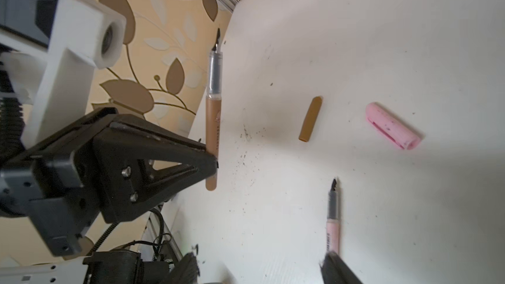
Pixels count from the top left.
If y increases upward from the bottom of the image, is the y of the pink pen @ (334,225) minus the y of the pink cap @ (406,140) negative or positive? negative
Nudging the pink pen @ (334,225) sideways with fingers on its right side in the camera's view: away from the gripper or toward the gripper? toward the gripper
